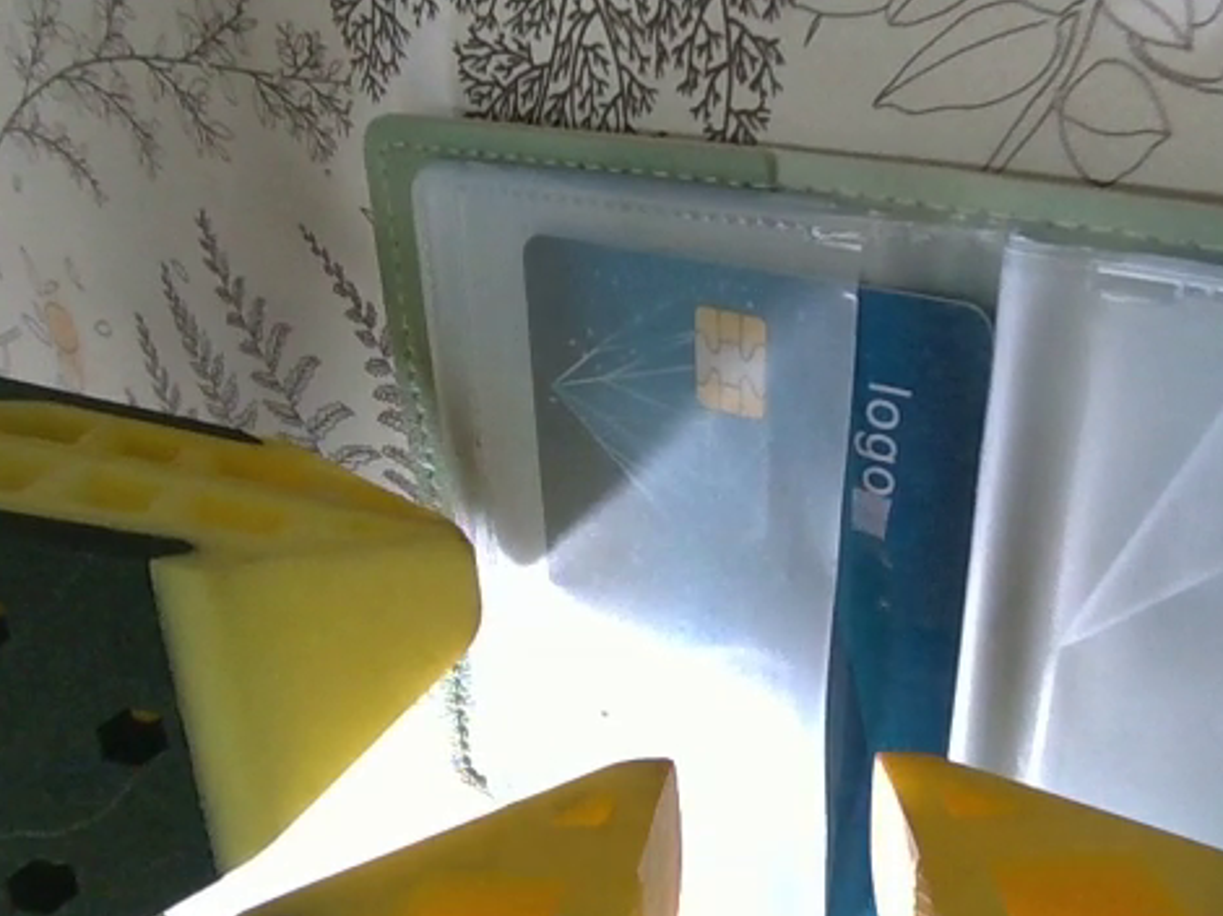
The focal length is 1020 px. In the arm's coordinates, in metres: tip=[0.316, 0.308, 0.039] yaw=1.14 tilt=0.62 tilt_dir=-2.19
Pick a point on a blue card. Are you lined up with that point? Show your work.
Blue card: at (912, 579)
Going straight down, the gripper lands at: (895, 684)
Gap right in the image ≈ 0.002 m
Gap up in the image ≈ 0.013 m
Image right, in the arm's axes = (cos(yaw), sin(yaw)) = (cos(1.14), sin(1.14)) = (0.418, 0.909)
Image up, in the arm's axes = (-sin(yaw), cos(yaw)) = (-0.909, 0.418)
Move = gap right * image right + gap up * image up = 0.002 * (0.418, 0.909) + 0.013 * (-0.909, 0.418) = (-0.011, 0.007) m
New position = tip + move = (0.316, 0.308) + (-0.011, 0.007) = (0.305, 0.315) m
Length of the move = sqrt((-0.011)^2 + 0.007^2) = 0.013 m
Lined up (within 0.02 m)? 0.013 < 0.02, so yes
